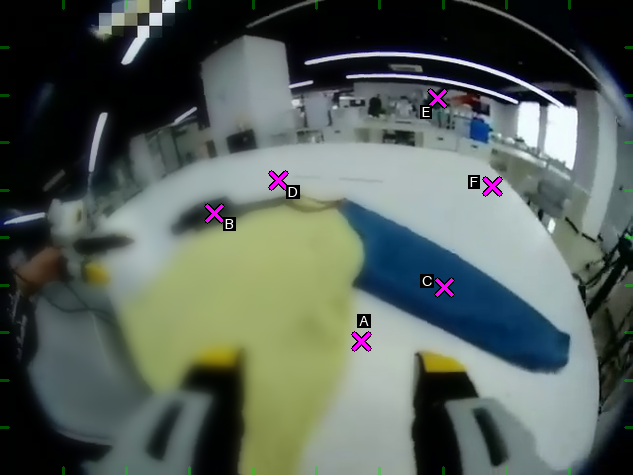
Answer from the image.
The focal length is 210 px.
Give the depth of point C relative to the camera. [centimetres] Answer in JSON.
{"result_cm": 20.9}
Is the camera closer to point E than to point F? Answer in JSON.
{"result": false}
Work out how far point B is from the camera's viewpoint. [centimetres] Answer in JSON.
{"result_cm": 41.8}
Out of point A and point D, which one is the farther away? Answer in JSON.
{"result": "point D"}
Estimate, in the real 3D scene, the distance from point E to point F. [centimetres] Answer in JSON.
{"result_cm": 558.2}
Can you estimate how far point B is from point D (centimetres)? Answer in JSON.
{"result_cm": 23.6}
